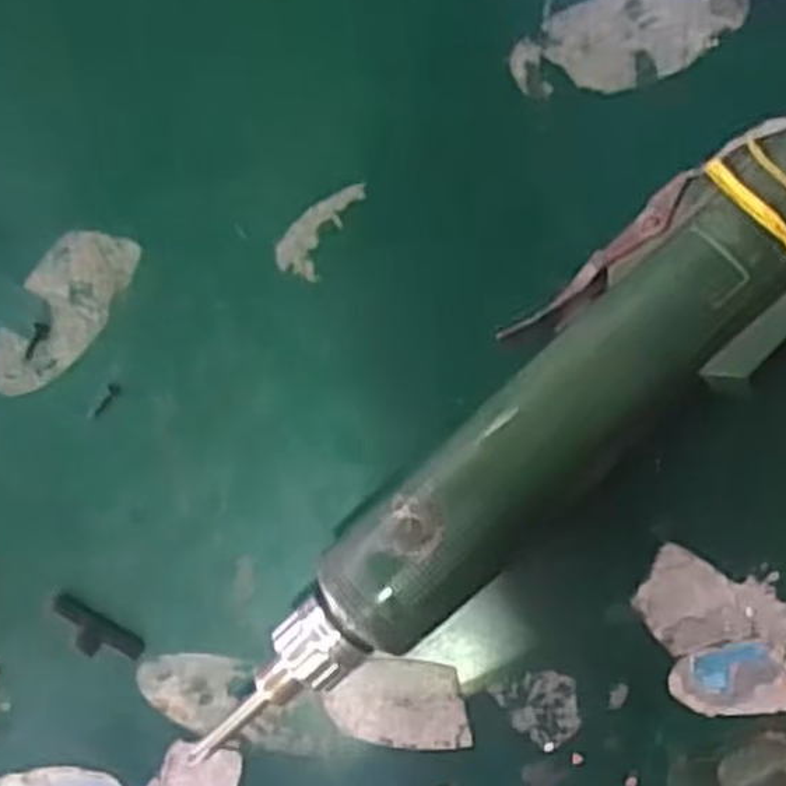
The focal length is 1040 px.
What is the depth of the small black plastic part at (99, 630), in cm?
33.7
